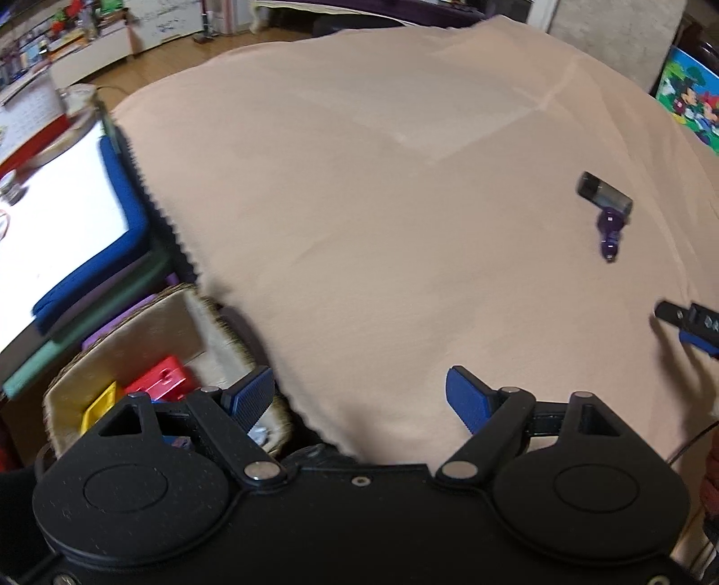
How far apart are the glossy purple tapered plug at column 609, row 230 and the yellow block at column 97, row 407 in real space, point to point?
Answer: 0.553 meters
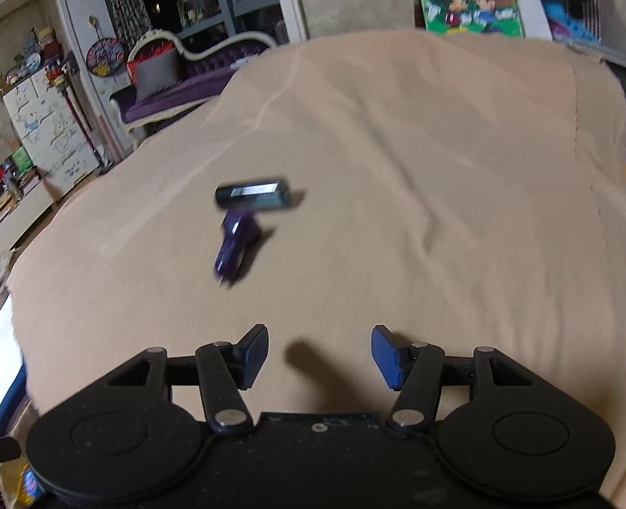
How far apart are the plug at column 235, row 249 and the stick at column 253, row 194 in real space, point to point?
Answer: 0.063 meters
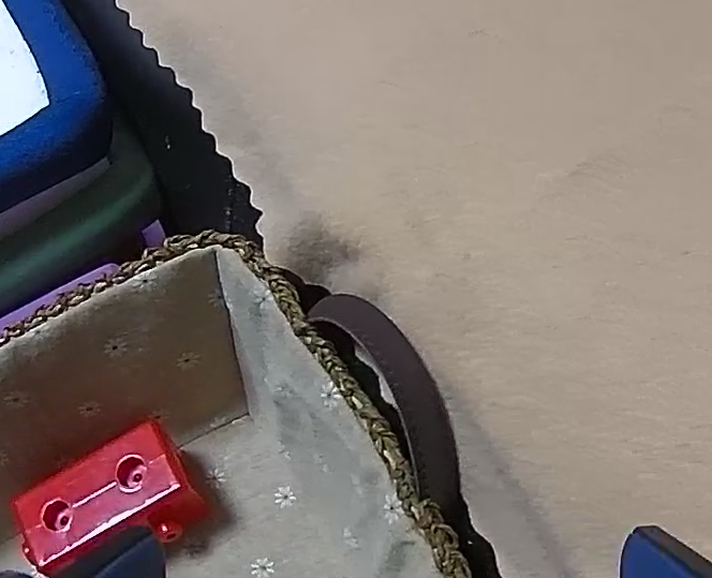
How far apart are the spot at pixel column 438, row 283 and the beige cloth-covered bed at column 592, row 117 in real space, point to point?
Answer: 0.074 meters
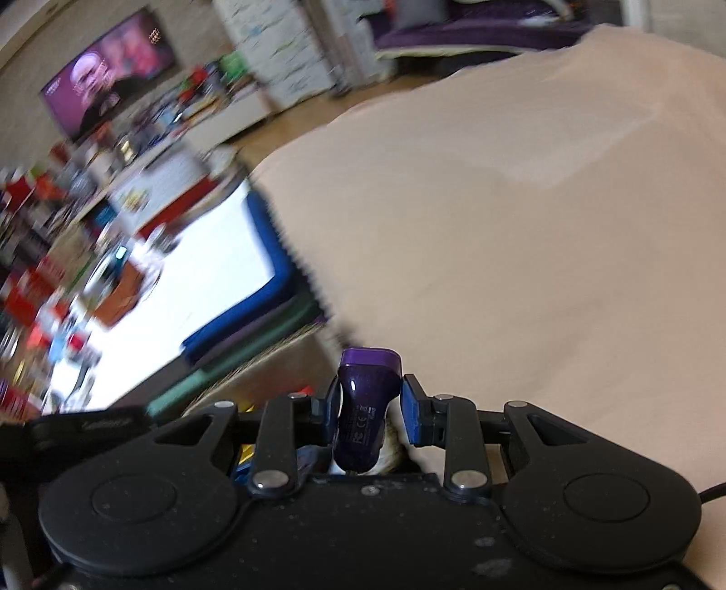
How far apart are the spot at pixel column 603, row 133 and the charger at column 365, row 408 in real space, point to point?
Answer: 0.450 meters
